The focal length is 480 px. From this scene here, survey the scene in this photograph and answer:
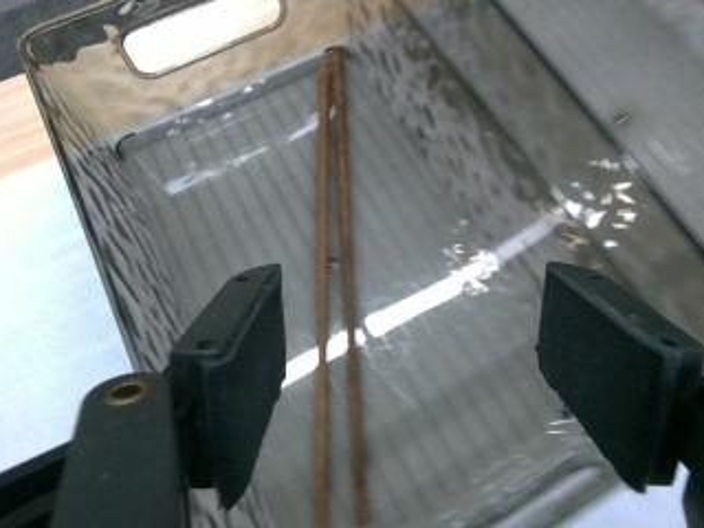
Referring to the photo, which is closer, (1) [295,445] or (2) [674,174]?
(1) [295,445]

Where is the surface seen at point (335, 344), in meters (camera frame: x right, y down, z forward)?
(-0.007, 0.038, 0.226)

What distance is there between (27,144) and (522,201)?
292 millimetres

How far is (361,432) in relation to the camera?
0.210 m

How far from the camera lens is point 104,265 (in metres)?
0.164

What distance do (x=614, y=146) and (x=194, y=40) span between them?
0.208 m

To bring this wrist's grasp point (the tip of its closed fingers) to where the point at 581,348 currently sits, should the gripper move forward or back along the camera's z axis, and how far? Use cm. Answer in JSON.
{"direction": "back", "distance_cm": 2.7}

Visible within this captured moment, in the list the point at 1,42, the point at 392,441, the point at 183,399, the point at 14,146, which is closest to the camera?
the point at 183,399

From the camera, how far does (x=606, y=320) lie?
3.04 inches

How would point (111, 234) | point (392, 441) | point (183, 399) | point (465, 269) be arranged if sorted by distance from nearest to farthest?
point (183, 399)
point (111, 234)
point (392, 441)
point (465, 269)

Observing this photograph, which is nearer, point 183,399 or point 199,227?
point 183,399

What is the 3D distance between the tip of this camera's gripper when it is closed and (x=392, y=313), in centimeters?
11.8

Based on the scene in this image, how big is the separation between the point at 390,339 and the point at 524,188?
0.092 m

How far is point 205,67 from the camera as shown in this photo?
0.266 meters

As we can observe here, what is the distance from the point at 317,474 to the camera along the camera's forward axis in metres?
0.205

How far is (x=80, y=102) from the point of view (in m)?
0.241

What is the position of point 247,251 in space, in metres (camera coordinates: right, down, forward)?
(-0.053, -0.006, 0.247)

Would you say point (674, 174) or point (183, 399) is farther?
point (674, 174)

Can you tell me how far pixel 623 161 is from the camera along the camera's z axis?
0.170m

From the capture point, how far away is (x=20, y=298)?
244mm

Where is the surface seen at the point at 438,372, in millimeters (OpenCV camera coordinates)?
(40, 50, 219)

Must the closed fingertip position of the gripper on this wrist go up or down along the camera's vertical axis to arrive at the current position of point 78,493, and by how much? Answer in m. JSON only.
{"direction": "down", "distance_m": 0.016}

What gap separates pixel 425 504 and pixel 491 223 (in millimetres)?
129

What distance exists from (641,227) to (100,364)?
0.242 meters

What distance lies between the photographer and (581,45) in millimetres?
288

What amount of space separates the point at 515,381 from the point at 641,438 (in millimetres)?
150

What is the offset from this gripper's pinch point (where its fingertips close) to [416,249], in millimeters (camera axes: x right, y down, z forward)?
(18, -15, 129)
